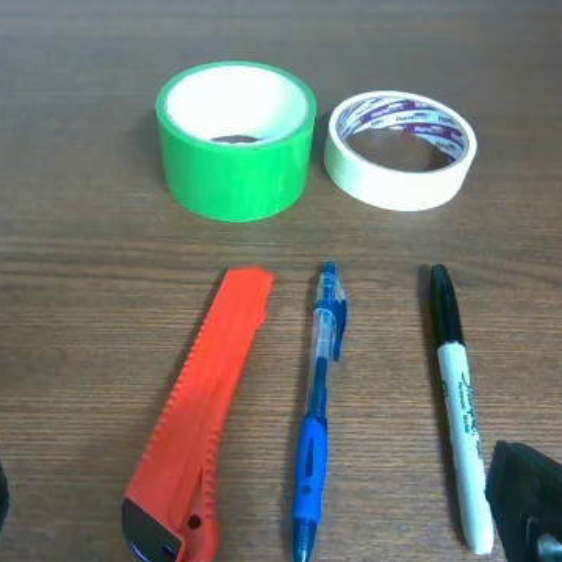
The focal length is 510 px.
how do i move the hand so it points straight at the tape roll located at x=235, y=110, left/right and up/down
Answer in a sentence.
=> Centering the claw on the tape roll located at x=235, y=110 means moving it 12 millimetres left and 35 millimetres up.
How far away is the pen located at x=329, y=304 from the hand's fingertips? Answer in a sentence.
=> The pen located at x=329, y=304 lies roughly 161 millimetres from the fingertips.
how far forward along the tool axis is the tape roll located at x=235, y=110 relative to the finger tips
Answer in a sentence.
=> For the fingertips to be even with the tape roll located at x=235, y=110, the arm must advance 273 millimetres.
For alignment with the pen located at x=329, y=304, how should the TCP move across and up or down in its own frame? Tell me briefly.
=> Move the gripper 38 millimetres right and 43 millimetres down.
